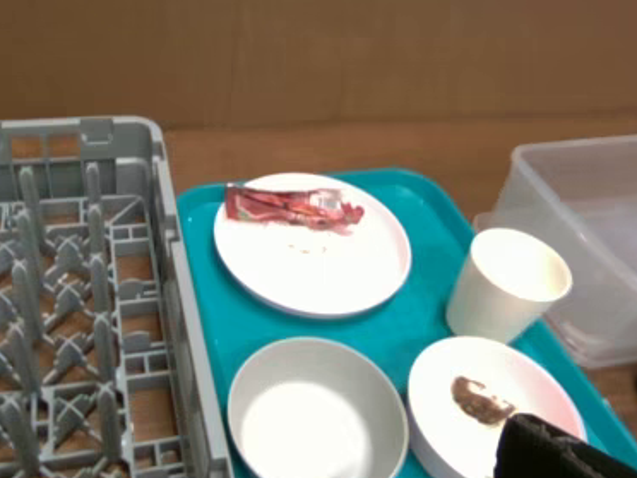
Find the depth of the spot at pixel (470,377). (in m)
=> 0.454
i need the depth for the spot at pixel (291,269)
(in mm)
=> 518
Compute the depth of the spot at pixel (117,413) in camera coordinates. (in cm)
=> 35.7
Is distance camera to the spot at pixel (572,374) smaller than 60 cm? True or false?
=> True
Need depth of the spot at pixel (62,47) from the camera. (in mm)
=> 539
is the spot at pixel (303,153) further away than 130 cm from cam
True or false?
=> False
